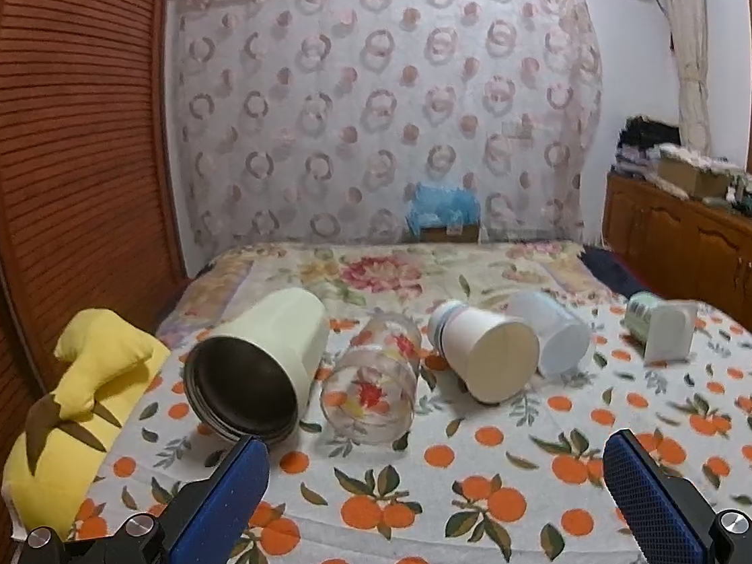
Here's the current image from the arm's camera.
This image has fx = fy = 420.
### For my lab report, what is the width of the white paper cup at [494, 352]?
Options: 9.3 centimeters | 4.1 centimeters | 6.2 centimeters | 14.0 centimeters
6.2 centimeters

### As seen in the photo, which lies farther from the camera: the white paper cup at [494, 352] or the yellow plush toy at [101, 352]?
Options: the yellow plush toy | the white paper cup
the yellow plush toy

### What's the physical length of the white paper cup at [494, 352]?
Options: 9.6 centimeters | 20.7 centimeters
9.6 centimeters

